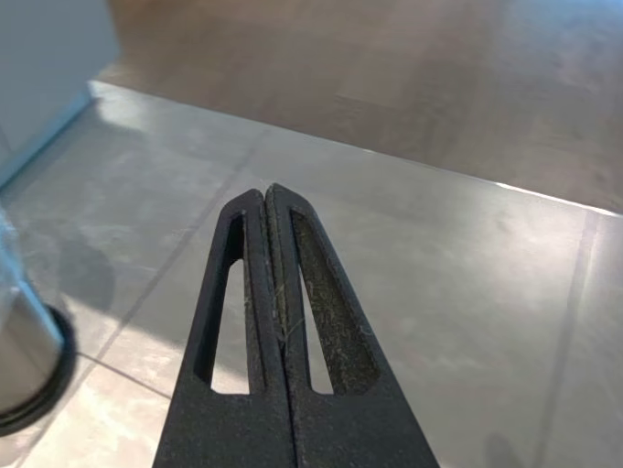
Depth of pixel (343, 9) minus depth of pixel (25, 63)? 20.5 inches
What's the 3D distance pixel (343, 9) to pixel (551, 367)? 39.3 inches
Camera distance of pixel (551, 367)? 33.8 inches
From where this photo was taken, how far away is pixel (119, 305)? 35.9 inches
what is distance between pixel (119, 305) and pixel (25, 63) 18.1 inches
